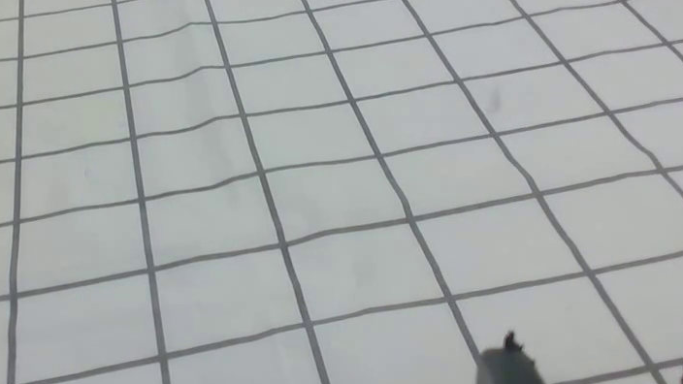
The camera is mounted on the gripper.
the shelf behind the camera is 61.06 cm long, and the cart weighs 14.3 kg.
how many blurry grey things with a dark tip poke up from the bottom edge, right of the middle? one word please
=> one
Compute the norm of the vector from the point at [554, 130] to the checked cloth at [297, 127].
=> roughly 0.102 m
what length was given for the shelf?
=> 61.06 cm
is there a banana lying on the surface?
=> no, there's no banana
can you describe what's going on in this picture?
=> a white surface with a grid of dark grey lines fills almost the whole view, and it looks a bit rippled like cloth or a sheet. at the bottom edge there's a blurry grey thing with a dark tip, which may be part of the gripper.
